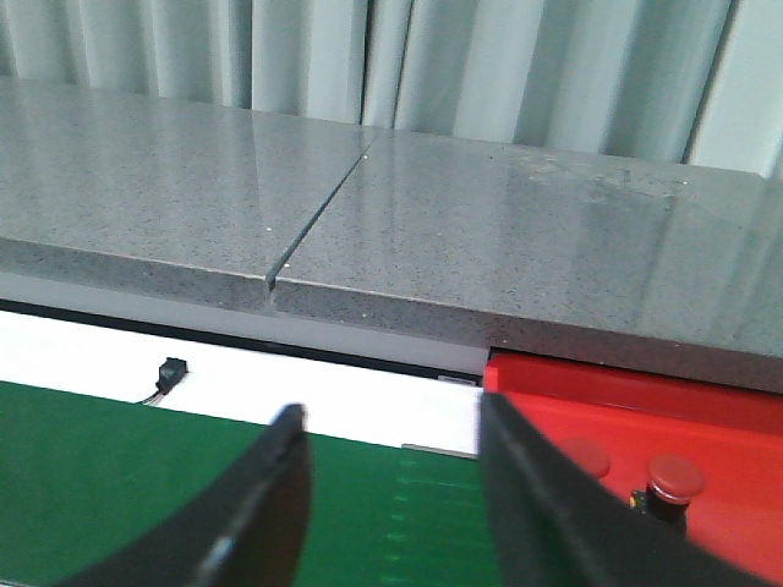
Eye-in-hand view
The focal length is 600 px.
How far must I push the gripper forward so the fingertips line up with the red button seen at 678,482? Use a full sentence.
The approach depth from the fingertips to the red button seen at 678,482 is about 24.2 centimetres.

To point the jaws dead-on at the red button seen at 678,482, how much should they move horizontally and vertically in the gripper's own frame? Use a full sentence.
It's 19.2 centimetres to the right and 20.3 centimetres down in the gripper's frame.

